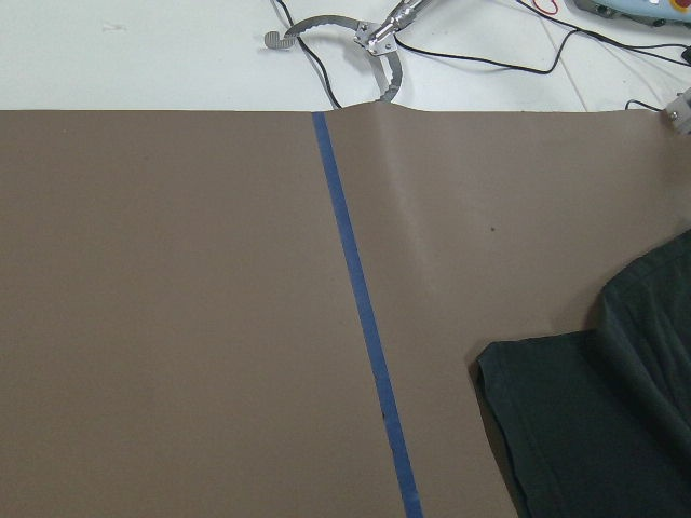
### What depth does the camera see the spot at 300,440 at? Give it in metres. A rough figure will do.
0.29 metres

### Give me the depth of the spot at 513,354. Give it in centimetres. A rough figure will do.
35 centimetres

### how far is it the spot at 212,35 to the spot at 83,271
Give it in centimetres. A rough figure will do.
35 centimetres

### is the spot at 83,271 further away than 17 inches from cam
no

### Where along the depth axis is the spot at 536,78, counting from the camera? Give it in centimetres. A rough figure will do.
66 centimetres

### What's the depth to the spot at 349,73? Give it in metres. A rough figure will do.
0.57 metres

